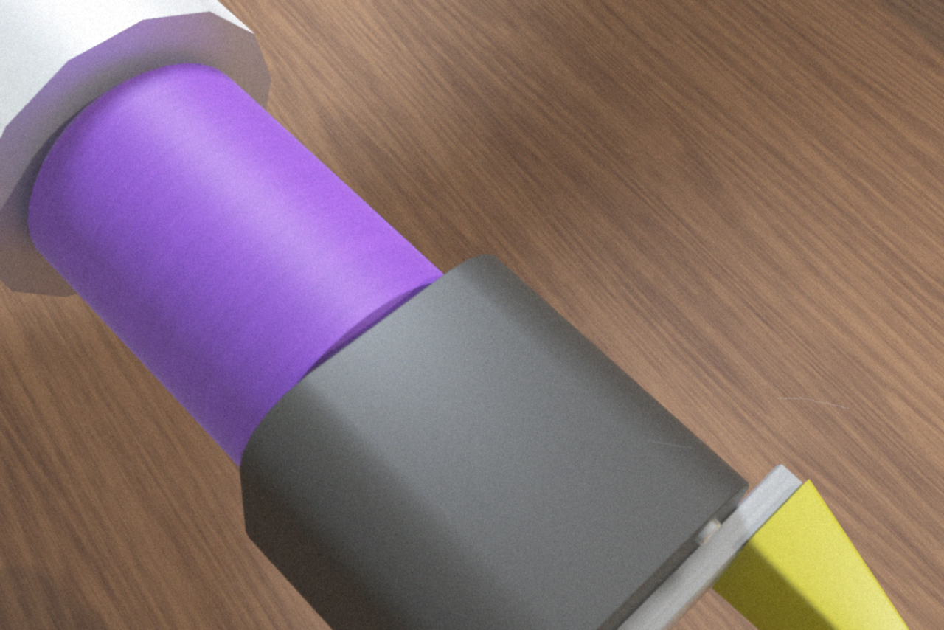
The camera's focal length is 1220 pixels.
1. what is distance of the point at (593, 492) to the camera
20.0 centimeters
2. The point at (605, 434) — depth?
20.6 centimeters
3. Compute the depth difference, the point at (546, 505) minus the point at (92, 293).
-4.1 centimeters
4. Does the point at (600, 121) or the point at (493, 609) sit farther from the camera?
The point at (600, 121)
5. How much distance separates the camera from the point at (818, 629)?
21.5 centimeters
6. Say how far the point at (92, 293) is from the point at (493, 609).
10.5 centimeters
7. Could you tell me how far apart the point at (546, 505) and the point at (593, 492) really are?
0.8 centimeters
